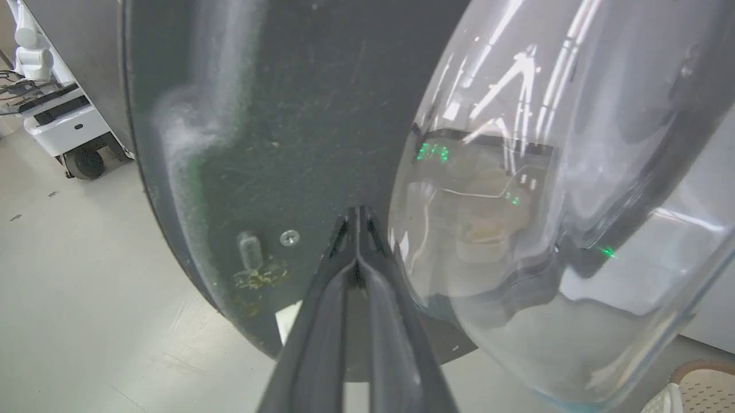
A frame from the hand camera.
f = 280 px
Distance of pixel column 55, row 346 from the lens? 51.4 centimeters
i need the depth for pixel column 60, row 391 46.8 centimeters
Tell me the distance between pixel column 60, row 391 and pixel column 55, row 346. 9.3 centimeters
